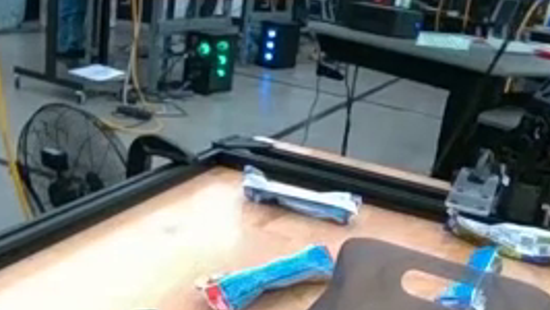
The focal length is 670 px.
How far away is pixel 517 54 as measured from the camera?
122.9 cm

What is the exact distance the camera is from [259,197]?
72.7 centimetres

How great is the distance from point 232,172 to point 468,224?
28.4 cm

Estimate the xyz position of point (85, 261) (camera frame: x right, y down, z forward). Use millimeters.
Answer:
(-150, 86, 537)

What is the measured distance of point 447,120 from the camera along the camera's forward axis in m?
1.19

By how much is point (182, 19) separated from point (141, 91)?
0.59 meters

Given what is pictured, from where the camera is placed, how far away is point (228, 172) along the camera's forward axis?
81.1 centimetres

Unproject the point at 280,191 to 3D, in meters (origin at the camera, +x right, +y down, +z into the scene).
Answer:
(0.007, 0.040, 0.719)

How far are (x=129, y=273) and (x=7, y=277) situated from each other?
88mm

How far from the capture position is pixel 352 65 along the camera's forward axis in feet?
4.40

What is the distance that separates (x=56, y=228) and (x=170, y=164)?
0.22 meters

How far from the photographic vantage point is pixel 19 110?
370.1cm

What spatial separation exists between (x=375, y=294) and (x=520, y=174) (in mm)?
349

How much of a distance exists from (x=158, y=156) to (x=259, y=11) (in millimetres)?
4379

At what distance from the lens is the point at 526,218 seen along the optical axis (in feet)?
2.39

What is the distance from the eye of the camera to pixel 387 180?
32.61 inches

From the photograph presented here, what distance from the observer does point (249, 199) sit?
2.402ft

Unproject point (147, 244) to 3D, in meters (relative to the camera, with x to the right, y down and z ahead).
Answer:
(-0.109, 0.079, 0.584)
